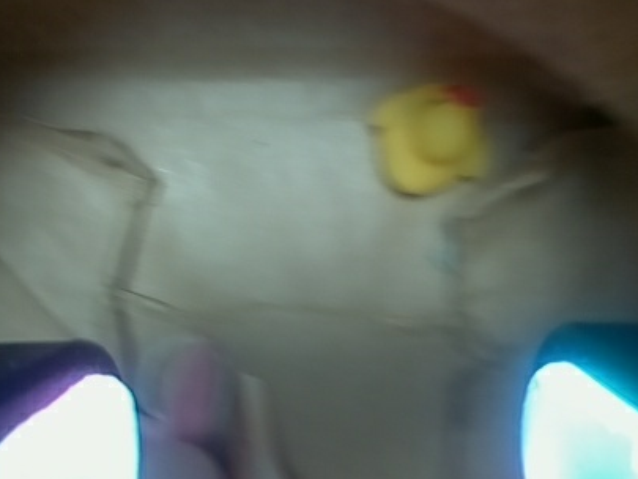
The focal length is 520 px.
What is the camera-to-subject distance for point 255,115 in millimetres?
161

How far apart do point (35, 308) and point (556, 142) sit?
0.173 metres

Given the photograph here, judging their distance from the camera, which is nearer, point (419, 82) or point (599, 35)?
point (599, 35)

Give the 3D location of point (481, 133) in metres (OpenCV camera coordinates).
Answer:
(0.052, -0.034, 0.163)

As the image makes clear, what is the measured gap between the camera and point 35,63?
0.500 ft

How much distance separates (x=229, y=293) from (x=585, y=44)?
11.8 centimetres

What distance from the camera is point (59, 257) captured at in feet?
0.525

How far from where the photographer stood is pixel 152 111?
15.9 cm

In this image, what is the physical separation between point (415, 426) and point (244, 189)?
9.2cm

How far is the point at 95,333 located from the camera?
0.530 ft

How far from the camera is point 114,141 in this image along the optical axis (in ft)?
0.521

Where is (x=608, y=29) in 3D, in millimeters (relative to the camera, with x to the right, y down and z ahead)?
(52, -37, 88)

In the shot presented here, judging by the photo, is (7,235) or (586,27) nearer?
(586,27)

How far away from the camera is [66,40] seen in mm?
149

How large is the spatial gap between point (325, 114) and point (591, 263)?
9.8 cm

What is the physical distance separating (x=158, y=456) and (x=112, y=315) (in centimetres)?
4.4

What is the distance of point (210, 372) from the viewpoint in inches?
6.39

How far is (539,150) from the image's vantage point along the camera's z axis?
0.164 metres

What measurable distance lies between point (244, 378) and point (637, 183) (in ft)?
0.445

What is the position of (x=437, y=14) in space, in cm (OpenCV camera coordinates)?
(3.5, -6.6, 14.9)

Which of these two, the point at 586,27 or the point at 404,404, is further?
the point at 404,404
